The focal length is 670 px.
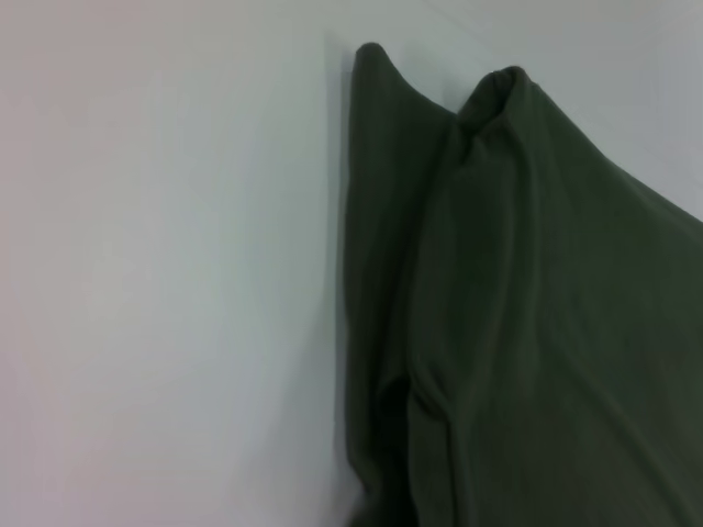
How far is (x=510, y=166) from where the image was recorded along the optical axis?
0.28 metres

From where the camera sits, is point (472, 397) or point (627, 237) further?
point (627, 237)

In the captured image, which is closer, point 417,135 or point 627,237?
point 417,135

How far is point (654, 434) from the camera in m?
0.29

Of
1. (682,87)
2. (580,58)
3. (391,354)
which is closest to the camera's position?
(391,354)

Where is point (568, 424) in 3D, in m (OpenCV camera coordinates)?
(0.087, 0.061, 0.263)

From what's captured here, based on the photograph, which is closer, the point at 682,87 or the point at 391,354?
the point at 391,354

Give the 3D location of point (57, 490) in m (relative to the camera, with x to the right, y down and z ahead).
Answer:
(-0.069, 0.054, 0.163)

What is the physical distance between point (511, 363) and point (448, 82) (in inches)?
5.64

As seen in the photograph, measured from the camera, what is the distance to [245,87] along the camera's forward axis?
0.25 metres

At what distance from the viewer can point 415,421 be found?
22.7 cm

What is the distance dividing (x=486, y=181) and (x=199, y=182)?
0.401 ft

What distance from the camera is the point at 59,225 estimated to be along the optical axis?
7.37 inches

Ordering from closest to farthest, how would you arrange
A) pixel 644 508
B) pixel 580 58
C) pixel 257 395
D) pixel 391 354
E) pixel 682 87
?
pixel 257 395, pixel 391 354, pixel 644 508, pixel 580 58, pixel 682 87

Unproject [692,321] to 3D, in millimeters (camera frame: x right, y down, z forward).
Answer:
(183, 28, 356)

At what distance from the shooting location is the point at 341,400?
216 mm

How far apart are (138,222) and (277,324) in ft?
0.17

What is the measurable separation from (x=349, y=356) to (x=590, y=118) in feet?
0.81

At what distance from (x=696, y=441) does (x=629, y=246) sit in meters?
0.10

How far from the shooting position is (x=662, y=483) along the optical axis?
28.2 cm

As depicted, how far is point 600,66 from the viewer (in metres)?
0.43

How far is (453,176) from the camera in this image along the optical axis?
0.911 feet

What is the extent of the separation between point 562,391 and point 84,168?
195mm
